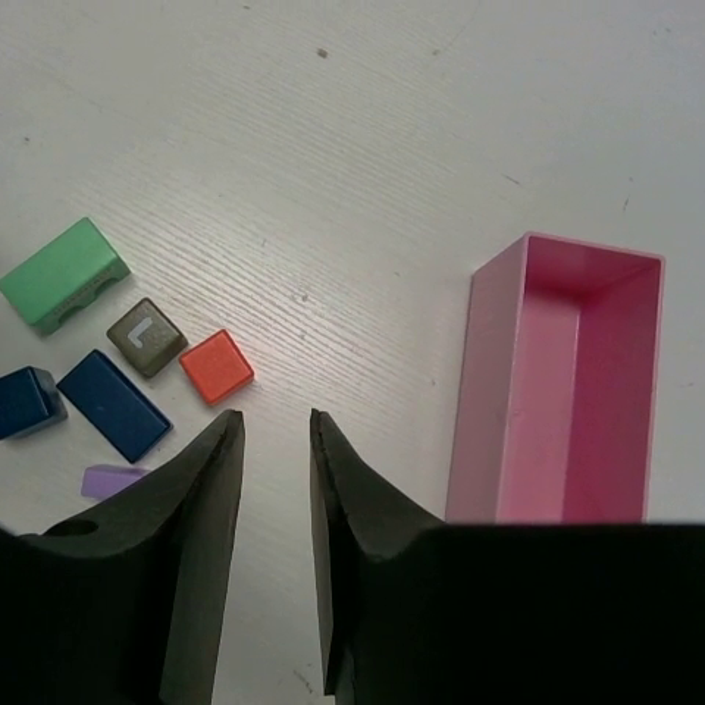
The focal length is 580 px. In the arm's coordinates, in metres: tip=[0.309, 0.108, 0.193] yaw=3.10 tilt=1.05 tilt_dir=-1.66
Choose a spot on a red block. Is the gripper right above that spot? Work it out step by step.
Red block: at (216, 366)
Where the gripper would land: (262, 439)
Gap right in the image ≈ -0.026 m
Gap up in the image ≈ 0.037 m
Image right, in the arm's axes = (cos(yaw), sin(yaw)) = (cos(3.10), sin(3.10)) = (-0.999, 0.042)
Image up, in the arm's axes = (-sin(yaw), cos(yaw)) = (-0.042, -0.999)
Move = gap right · image right + gap up · image up = -0.026 · (-0.999, 0.042) + 0.037 · (-0.042, -0.999) = (0.024, -0.038) m
New position = tip + move = (0.309, 0.108) + (0.024, -0.038) = (0.333, 0.070) m
Distance to move = √(0.024² + (-0.038)²) = 0.045 m
Lined up (within 0.02 m)? 0.045 ≥ 0.02, so no
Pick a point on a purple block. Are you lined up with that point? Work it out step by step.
Purple block: at (105, 481)
Where the gripper would land: (262, 439)
Gap right in the image ≈ -0.080 m
Gap up in the image ≈ -0.022 m
Image right, in the arm's axes = (cos(yaw), sin(yaw)) = (cos(3.10), sin(3.10)) = (-0.999, 0.042)
Image up, in the arm's axes = (-sin(yaw), cos(yaw)) = (-0.042, -0.999)
Move = gap right · image right + gap up · image up = -0.080 · (-0.999, 0.042) + (-0.022) · (-0.042, -0.999) = (0.081, 0.019) m
New position = tip + move = (0.309, 0.108) + (0.081, 0.019) = (0.390, 0.127) m
Distance to move = √(0.081² + 0.019²) = 0.083 m
Lined up (within 0.02 m)? 0.083 ≥ 0.02, so no
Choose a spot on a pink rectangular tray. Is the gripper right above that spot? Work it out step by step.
Pink rectangular tray: at (552, 444)
Where the gripper would land: (262, 439)
Gap right in the image ≈ 0.171 m
Gap up in the image ≈ -0.001 m
Image right, in the arm's axes = (cos(yaw), sin(yaw)) = (cos(3.10), sin(3.10)) = (-0.999, 0.042)
Image up, in the arm's axes = (-sin(yaw), cos(yaw)) = (-0.042, -0.999)
Move = gap right · image right + gap up · image up = 0.171 · (-0.999, 0.042) + (-0.001) · (-0.042, -0.999) = (-0.171, 0.008) m
New position = tip + move = (0.309, 0.108) + (-0.171, 0.008) = (0.138, 0.116) m
Distance to move = √((-0.171)² + 0.008²) = 0.171 m
Lined up (within 0.02 m)? 0.171 ≥ 0.02, so no
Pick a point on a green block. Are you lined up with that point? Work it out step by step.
Green block: at (62, 278)
Where the gripper would land: (262, 439)
Gap right in the image ≈ -0.107 m
Gap up in the image ≈ 0.082 m
Image right, in the arm's axes = (cos(yaw), sin(yaw)) = (cos(3.10), sin(3.10)) = (-0.999, 0.042)
Image up, in the arm's axes = (-sin(yaw), cos(yaw)) = (-0.042, -0.999)
Move = gap right · image right + gap up · image up = -0.107 · (-0.999, 0.042) + 0.082 · (-0.042, -0.999) = (0.103, -0.086) m
New position = tip + move = (0.309, 0.108) + (0.103, -0.086) = (0.412, 0.022) m
Distance to move = √(0.103² + (-0.086)²) = 0.134 m
Lined up (within 0.02 m)? 0.134 ≥ 0.02, so no
